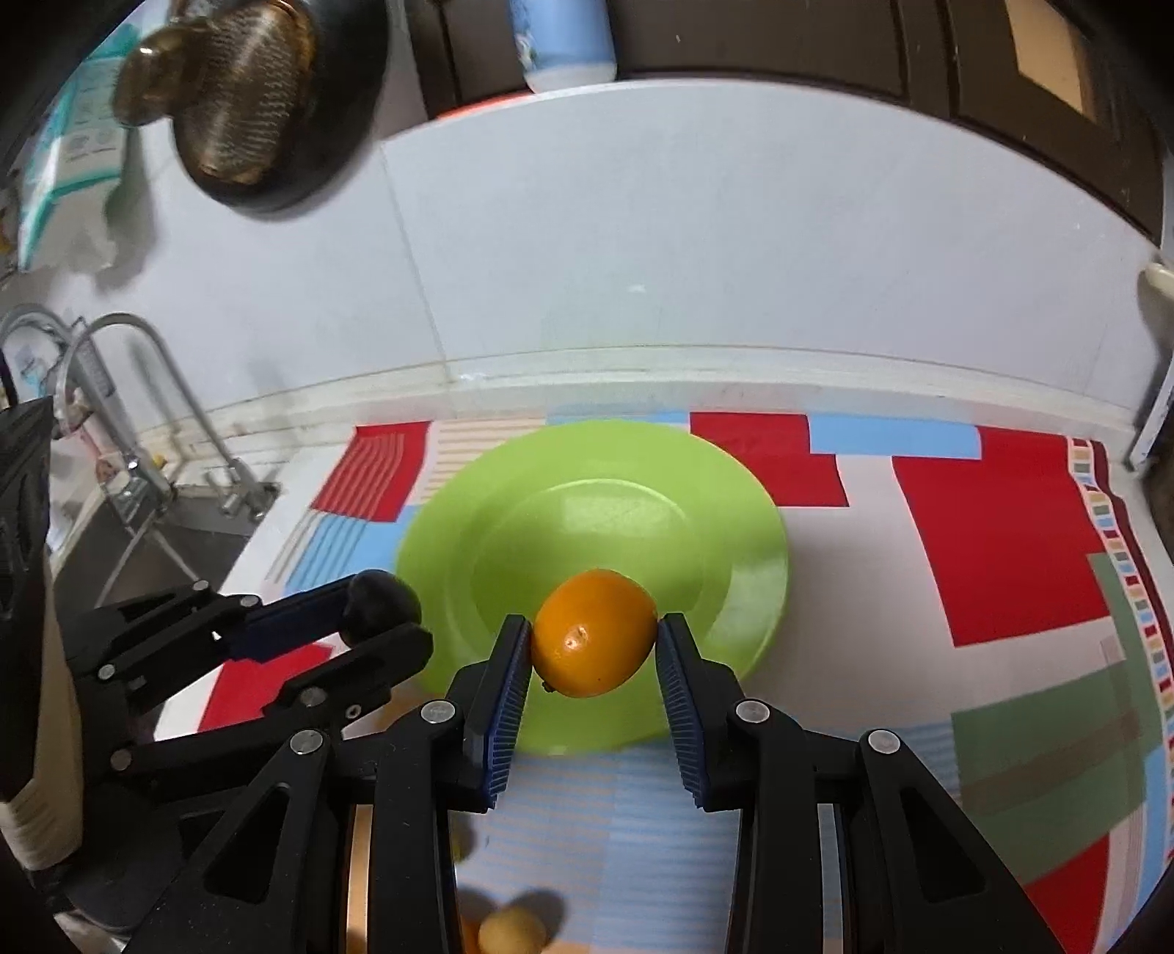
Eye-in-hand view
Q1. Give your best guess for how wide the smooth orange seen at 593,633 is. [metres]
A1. 0.030 m

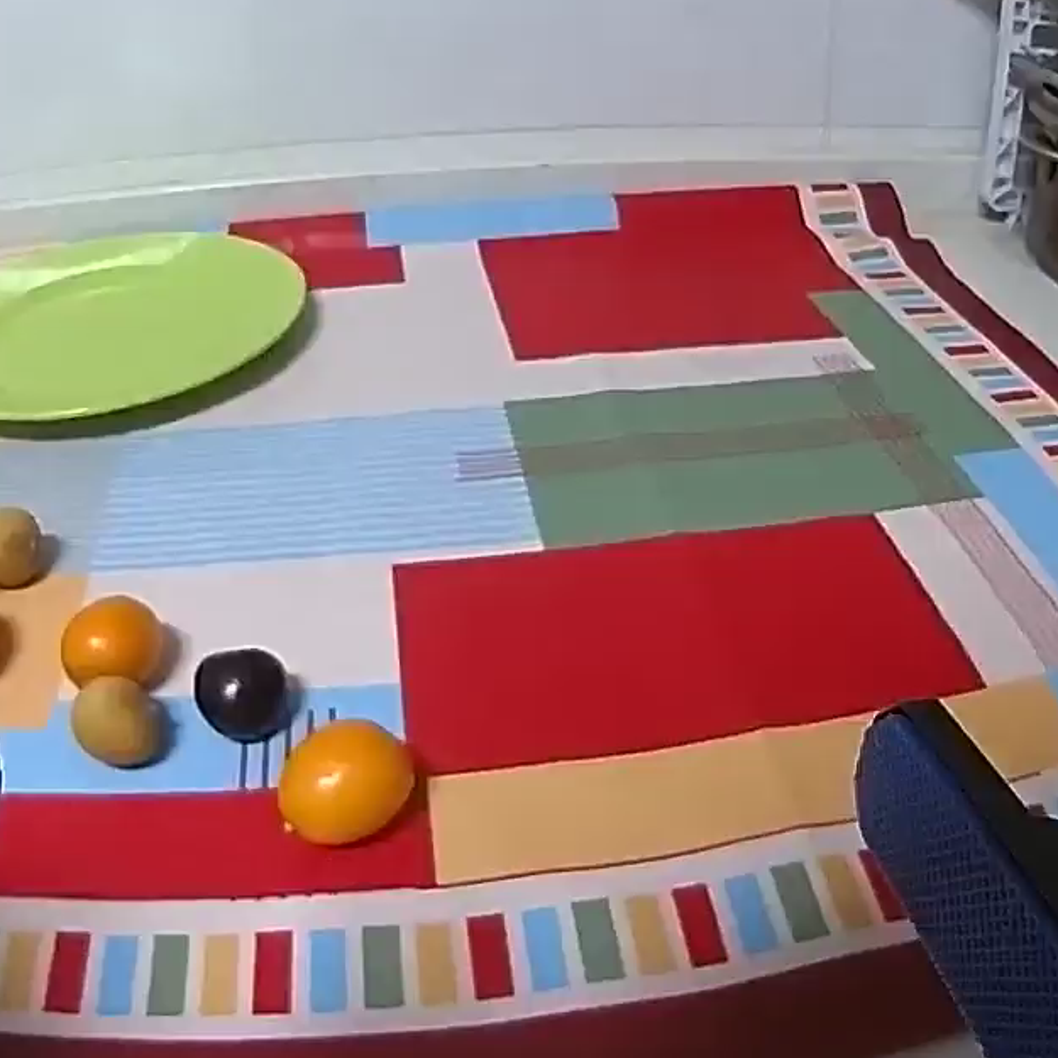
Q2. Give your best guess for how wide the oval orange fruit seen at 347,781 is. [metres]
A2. 0.038 m

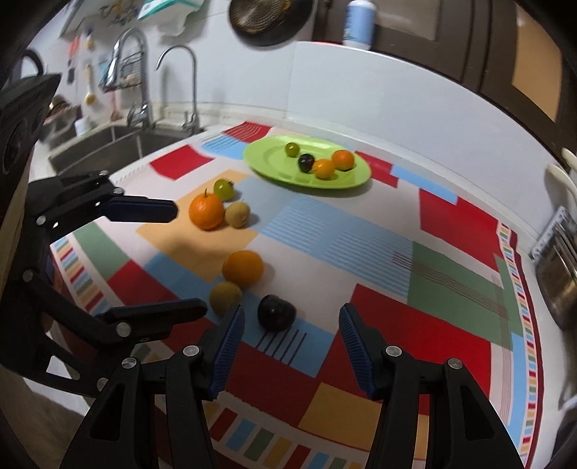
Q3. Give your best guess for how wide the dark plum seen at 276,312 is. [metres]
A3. 0.027 m

